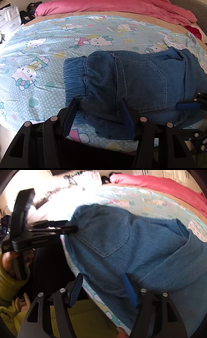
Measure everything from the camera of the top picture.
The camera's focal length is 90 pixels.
Which is closer: the spot at (65,109), the blue denim pants seen at (136,81)?
The spot at (65,109).
Compute the depth of the pink duvet seen at (113,3) in camera coordinates. [millimeters]
~536 mm.
Tell me if the Hello Kitty bedsheet seen at (48,51) is beyond 150 mm from the camera. Reply YES or NO.
YES.
Where along the depth axis is the spot at (123,111), counting from the camera, in millimeters?
~99 mm.
